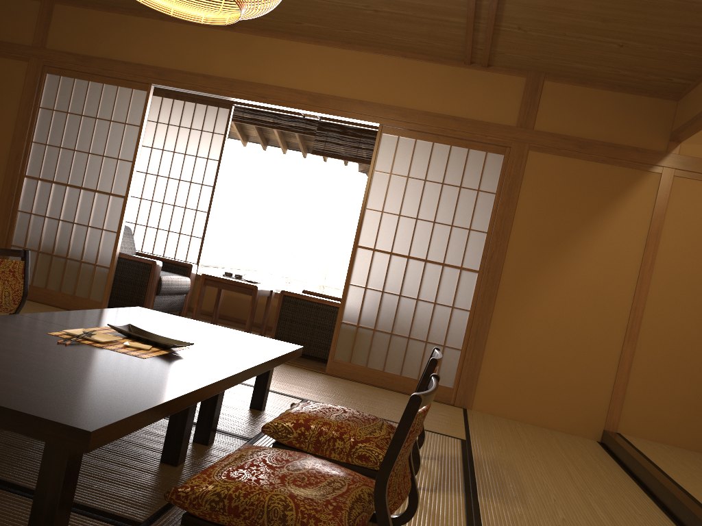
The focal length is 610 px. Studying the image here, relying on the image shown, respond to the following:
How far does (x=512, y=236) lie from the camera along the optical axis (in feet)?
14.5

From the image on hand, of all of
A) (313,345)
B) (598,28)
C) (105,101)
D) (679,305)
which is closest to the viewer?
(598,28)

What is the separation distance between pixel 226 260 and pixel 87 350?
10.9m

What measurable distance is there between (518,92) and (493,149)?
446 millimetres

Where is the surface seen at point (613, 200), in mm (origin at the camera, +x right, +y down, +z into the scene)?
(1861, -531, 4313)

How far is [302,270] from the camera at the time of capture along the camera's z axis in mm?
12655

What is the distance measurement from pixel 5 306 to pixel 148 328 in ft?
3.50

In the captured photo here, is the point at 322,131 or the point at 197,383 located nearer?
the point at 197,383

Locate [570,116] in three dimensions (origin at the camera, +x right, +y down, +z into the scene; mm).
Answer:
(1580, -1140, 4370)

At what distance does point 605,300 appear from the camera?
170 inches

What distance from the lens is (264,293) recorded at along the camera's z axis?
5575mm

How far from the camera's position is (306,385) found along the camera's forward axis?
4.06 meters

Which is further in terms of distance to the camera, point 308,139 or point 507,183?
point 308,139

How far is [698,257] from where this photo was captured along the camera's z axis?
4212 mm

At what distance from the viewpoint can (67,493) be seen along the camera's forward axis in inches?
59.9

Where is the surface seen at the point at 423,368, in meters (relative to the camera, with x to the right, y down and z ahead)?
(0.87, 1.12, 7.29)

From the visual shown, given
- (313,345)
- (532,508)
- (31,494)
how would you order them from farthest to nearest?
(313,345), (532,508), (31,494)

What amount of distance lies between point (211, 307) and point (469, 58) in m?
3.74

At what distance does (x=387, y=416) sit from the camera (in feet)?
12.1

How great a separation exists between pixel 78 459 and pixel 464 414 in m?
3.12

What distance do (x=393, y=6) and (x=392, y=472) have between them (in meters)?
3.10

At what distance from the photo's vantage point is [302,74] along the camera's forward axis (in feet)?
15.4

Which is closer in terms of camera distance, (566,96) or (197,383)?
(197,383)
